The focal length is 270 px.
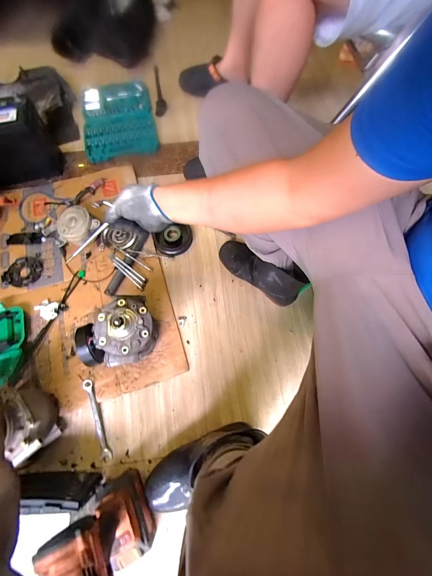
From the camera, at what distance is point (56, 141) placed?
2.878 ft

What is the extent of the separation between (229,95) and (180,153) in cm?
59.6

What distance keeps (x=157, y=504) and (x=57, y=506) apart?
0.183 metres

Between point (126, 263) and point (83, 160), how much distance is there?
1.493ft

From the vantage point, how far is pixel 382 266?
0.321m

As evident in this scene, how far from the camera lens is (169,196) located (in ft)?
1.424

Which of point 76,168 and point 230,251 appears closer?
point 230,251

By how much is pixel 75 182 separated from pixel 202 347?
0.669 m

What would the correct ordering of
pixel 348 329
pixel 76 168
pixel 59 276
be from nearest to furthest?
1. pixel 348 329
2. pixel 59 276
3. pixel 76 168

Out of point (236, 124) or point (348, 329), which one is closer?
point (348, 329)

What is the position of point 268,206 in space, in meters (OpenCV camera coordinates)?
(0.073, -0.115, 0.369)

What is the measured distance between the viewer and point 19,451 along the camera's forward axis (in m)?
0.512

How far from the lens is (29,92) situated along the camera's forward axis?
95.6 centimetres

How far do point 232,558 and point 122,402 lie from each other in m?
0.534

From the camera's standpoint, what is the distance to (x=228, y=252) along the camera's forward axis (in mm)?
732

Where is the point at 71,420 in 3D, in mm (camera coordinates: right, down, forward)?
(-332, 300, 632)

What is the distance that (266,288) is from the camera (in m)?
0.684

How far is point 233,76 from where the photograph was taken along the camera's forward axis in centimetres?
102.2

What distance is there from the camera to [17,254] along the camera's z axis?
0.751 m

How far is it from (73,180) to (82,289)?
0.388 meters

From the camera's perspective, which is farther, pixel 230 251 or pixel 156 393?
pixel 230 251

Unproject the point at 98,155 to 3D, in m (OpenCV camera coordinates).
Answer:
(-0.410, -0.467, 0.896)

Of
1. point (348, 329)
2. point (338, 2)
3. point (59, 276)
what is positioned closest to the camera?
point (348, 329)
